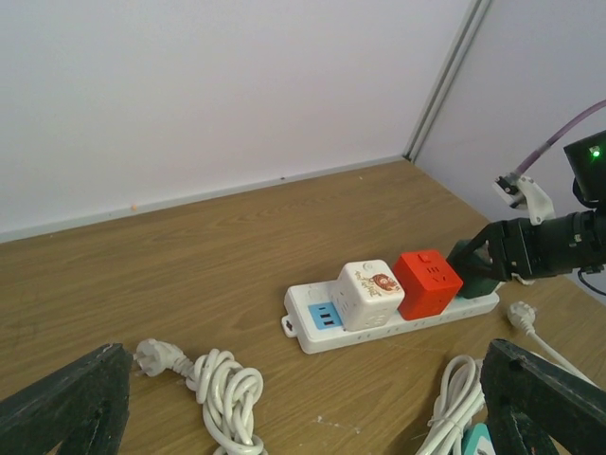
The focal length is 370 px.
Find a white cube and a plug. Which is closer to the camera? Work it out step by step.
White cube: pixel (366, 294), depth ≈ 38.6 cm
Plug: pixel (156, 355), depth ≈ 34.4 cm
Depths: 34.4 < 38.6
Closer: plug
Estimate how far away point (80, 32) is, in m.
0.37
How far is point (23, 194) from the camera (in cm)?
44.4
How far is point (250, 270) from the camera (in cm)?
49.2
